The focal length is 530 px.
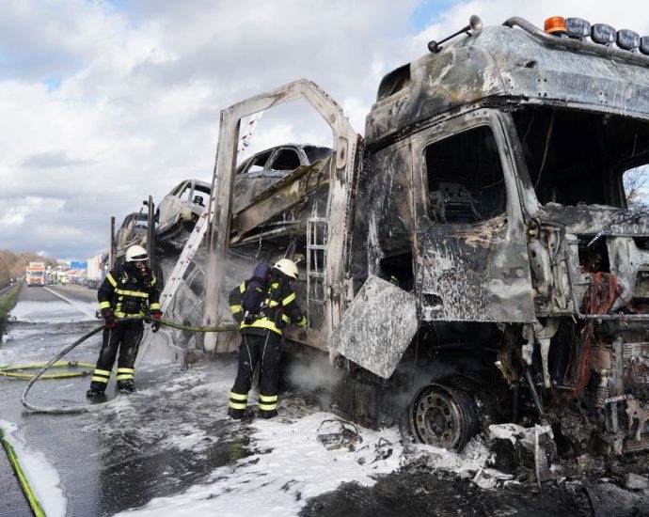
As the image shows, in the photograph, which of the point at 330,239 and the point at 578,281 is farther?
the point at 330,239

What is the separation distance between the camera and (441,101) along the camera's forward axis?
3.90m

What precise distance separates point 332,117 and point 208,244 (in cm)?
226

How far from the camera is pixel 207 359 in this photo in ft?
25.2

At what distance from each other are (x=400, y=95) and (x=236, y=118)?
217cm

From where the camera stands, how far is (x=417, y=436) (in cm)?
407

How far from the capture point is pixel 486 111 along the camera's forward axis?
11.7 ft

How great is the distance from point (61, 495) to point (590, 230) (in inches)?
149

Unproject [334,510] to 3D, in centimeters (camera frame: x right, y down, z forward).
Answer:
(6, 151, 317)

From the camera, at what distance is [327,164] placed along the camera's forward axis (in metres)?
4.82

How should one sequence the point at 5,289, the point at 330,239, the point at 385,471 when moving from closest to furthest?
the point at 385,471 < the point at 330,239 < the point at 5,289

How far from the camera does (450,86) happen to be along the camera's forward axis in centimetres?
384

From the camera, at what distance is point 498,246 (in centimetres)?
339

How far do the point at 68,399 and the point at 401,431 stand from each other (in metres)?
4.11

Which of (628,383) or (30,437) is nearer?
(628,383)

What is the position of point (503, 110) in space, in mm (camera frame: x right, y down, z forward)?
(1193, -986, 3520)

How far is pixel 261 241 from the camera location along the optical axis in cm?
585

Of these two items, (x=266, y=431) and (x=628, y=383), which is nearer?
(x=628, y=383)

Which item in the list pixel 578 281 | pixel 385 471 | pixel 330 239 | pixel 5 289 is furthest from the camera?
pixel 5 289

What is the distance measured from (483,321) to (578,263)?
26.3 inches

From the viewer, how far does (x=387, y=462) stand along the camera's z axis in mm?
3867

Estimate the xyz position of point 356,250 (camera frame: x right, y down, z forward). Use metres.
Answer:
(0.28, -0.07, 4.63)

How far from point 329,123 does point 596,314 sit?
275 centimetres
